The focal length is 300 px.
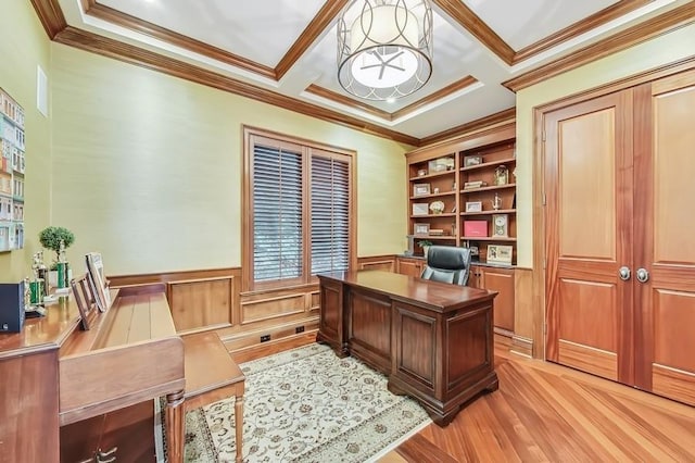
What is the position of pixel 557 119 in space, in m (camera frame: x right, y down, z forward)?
(2.02, -1.08, 2.85)

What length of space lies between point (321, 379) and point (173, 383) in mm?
1543

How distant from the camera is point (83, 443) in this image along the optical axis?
5.29ft

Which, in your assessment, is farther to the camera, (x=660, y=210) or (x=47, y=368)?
(x=660, y=210)

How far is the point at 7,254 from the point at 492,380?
10.6 feet

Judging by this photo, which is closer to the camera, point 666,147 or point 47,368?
point 47,368

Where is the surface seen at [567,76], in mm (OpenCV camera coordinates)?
(2042, -1437, 2756)

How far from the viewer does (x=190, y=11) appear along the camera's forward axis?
2.28 m

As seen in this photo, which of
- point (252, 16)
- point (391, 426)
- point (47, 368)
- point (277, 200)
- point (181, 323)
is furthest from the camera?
point (277, 200)

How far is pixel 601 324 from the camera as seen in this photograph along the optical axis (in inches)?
102

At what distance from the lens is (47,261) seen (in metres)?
2.21

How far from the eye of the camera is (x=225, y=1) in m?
2.19

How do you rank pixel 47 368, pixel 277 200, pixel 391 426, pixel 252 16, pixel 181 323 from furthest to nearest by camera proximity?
1. pixel 277 200
2. pixel 181 323
3. pixel 252 16
4. pixel 391 426
5. pixel 47 368

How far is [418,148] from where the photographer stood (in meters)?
5.09

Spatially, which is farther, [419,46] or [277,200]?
[277,200]

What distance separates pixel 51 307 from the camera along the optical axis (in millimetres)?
1441

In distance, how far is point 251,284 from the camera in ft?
10.8

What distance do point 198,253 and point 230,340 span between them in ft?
3.22

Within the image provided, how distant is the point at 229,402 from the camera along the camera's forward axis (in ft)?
7.26

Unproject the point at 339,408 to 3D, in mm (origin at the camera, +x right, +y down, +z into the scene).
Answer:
(-59, 1280, 2152)

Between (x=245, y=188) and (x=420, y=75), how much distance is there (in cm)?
224

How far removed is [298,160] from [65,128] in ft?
6.90

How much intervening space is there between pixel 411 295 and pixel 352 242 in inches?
80.2
